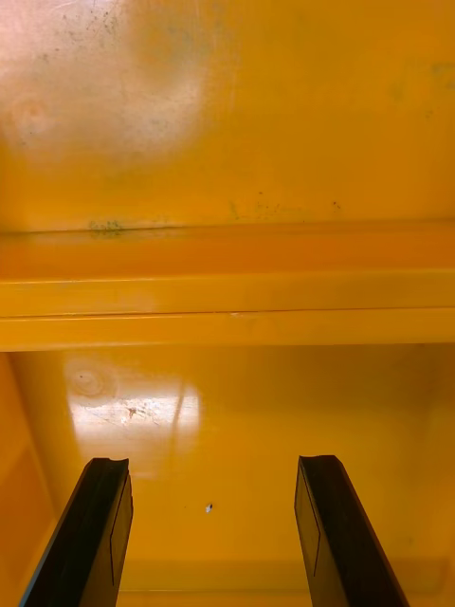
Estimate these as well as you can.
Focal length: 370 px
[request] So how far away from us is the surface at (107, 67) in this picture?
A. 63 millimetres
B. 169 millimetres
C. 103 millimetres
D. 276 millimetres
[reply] B. 169 millimetres
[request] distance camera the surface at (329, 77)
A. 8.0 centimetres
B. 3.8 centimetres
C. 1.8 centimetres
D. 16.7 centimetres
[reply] D. 16.7 centimetres
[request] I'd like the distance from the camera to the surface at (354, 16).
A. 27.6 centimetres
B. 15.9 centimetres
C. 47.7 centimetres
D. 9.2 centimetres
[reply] B. 15.9 centimetres
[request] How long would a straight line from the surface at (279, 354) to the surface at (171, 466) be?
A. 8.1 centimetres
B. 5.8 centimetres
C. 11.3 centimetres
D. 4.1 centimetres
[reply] C. 11.3 centimetres
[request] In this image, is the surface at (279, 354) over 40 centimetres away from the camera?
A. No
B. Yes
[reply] A. No
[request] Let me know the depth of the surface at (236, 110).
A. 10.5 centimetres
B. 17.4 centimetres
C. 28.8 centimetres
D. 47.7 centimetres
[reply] B. 17.4 centimetres
